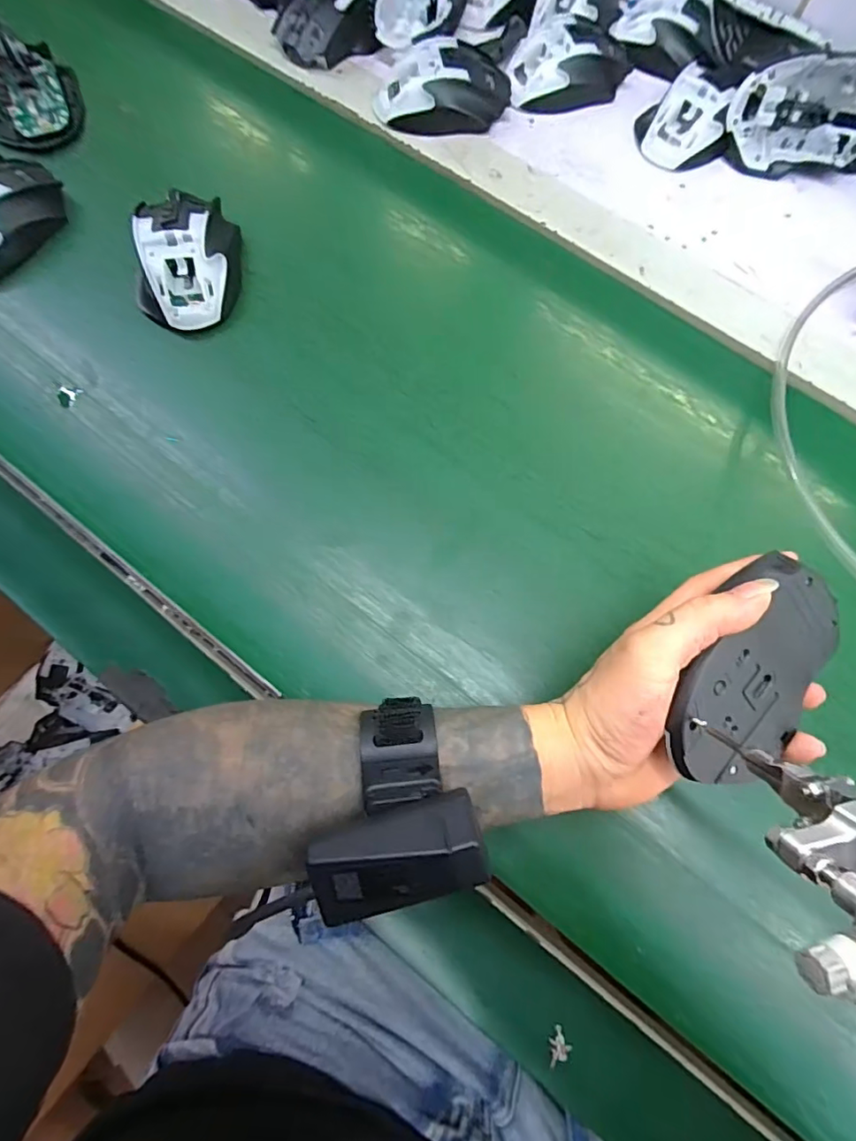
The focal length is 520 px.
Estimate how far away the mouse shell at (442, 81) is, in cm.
44.0
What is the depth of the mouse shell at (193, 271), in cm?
38.5
